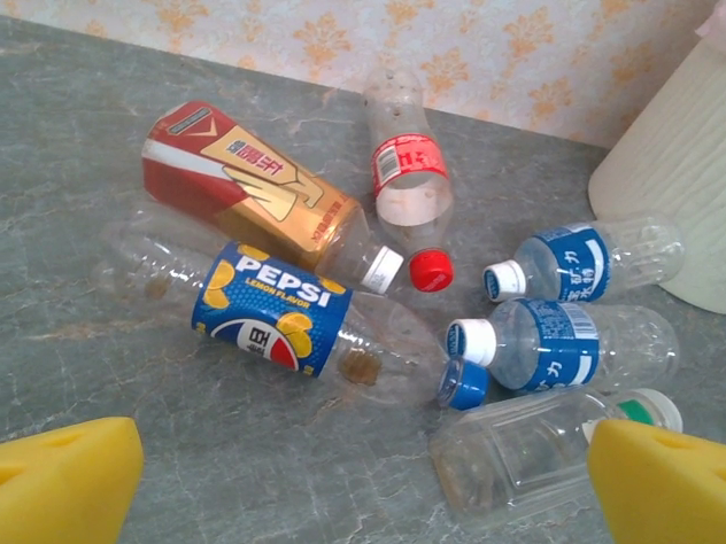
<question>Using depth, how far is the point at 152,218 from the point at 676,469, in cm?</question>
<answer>25.7 centimeters</answer>
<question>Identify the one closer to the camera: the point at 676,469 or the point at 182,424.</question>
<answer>the point at 676,469</answer>
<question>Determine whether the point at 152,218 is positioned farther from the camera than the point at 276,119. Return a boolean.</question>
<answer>false</answer>
